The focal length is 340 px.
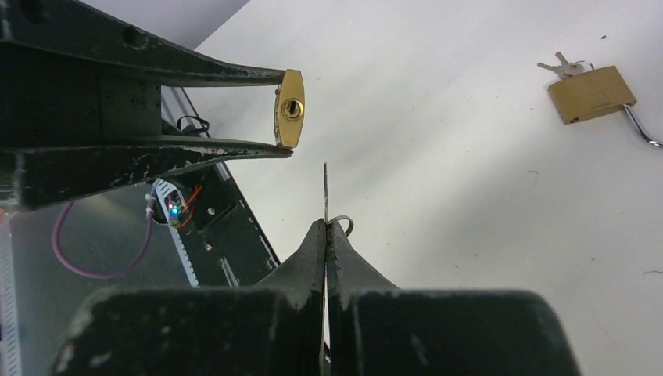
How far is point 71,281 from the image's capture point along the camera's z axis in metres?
0.579

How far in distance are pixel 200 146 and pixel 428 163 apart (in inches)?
12.73

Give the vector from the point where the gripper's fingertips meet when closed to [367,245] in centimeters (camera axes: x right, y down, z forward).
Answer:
(4.7, 5.3, 26.8)

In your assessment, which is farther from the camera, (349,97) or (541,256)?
(349,97)

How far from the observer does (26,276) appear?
62.8 cm

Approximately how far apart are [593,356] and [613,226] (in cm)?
12.6

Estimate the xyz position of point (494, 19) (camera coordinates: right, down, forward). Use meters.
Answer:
(0.226, -0.232, 0.460)

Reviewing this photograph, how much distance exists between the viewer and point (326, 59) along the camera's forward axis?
546 millimetres

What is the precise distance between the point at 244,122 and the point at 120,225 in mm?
282

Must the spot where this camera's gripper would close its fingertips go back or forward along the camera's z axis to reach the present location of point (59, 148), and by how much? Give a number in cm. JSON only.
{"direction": "back", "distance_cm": 3.0}

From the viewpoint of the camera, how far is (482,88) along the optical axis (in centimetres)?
43.3

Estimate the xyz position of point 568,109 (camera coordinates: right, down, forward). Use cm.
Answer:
(26.7, -8.9, 37.5)

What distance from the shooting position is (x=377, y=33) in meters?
0.527

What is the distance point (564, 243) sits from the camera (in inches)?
13.53

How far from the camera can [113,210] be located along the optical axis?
0.603 m

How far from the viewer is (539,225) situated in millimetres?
357

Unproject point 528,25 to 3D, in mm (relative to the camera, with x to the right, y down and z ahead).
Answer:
(261, -214, 439)

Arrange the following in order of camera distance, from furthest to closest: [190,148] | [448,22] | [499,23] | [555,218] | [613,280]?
[448,22], [499,23], [555,218], [613,280], [190,148]

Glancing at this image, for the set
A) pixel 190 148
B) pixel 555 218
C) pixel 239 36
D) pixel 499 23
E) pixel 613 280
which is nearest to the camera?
pixel 190 148

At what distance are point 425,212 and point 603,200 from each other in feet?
0.585

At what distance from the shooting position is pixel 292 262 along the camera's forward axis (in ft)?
0.314

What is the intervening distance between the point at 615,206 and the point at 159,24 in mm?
778

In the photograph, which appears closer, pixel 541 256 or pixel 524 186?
pixel 541 256

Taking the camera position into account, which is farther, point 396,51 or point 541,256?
point 396,51

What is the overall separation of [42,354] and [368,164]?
60.6 cm

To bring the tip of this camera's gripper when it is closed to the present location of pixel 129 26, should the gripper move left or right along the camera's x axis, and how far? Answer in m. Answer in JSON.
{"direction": "left", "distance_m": 0.077}

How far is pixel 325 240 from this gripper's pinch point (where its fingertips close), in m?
0.033
